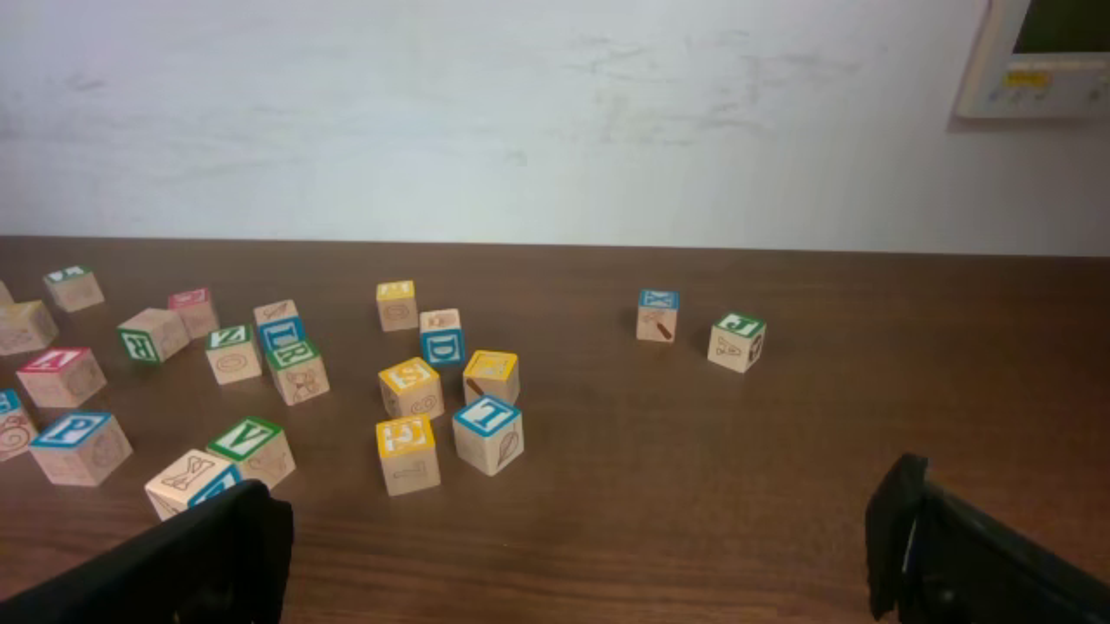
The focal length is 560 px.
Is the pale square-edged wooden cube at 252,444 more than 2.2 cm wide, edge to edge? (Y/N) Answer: Y
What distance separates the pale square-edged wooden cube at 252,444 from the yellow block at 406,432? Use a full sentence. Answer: Taking depth into account, the pale square-edged wooden cube at 252,444 and the yellow block at 406,432 are 8.6 cm apart.
